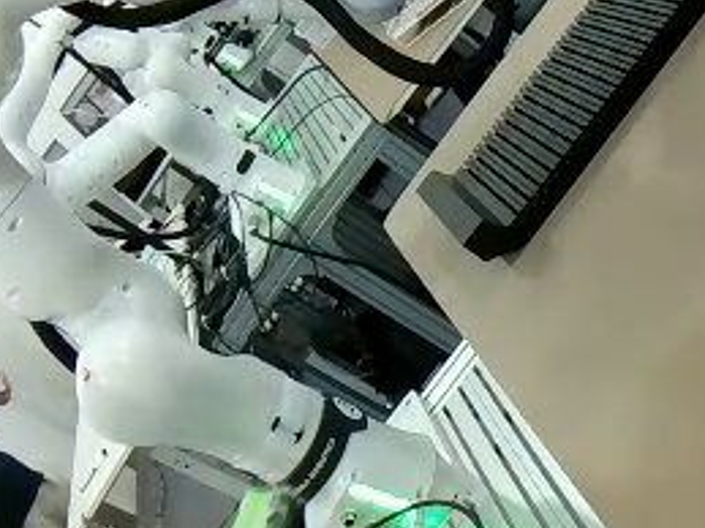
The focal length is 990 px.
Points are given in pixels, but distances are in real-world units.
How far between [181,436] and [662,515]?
0.547 meters

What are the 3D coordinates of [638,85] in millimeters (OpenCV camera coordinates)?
(246, -156, 815)

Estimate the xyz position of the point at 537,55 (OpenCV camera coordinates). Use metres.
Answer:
(0.198, -0.227, 1.034)

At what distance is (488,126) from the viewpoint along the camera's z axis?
1033mm

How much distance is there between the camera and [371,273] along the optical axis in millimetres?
2175

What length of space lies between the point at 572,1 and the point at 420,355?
1.719m

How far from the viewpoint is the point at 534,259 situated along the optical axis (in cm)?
81.9

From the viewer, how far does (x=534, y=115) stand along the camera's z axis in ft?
3.004

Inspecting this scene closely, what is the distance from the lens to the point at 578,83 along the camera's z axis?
0.880 meters

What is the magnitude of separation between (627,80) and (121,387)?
0.546 metres

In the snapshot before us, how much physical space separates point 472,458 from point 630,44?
462mm

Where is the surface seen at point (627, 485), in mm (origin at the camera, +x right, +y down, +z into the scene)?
(165, 138, 576)

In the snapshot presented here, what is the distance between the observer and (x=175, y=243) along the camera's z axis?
262.6 cm

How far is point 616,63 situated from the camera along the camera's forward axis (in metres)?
0.839

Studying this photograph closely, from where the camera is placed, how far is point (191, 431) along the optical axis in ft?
3.135

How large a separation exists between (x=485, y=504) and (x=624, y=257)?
36.0 centimetres

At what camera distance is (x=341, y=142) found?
2.104m
